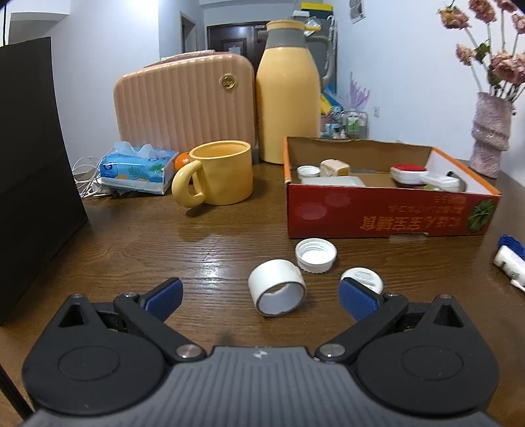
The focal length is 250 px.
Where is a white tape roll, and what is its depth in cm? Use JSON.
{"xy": [268, 280], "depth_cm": 17.9}
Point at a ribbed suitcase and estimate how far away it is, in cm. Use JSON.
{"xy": [179, 105], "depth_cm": 42.8}
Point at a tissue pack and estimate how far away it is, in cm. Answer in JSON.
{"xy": [121, 171], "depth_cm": 37.2}
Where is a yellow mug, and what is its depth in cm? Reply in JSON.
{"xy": [219, 166], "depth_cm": 32.8}
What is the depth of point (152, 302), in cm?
9.9
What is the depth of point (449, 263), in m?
0.23
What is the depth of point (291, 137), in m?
0.43
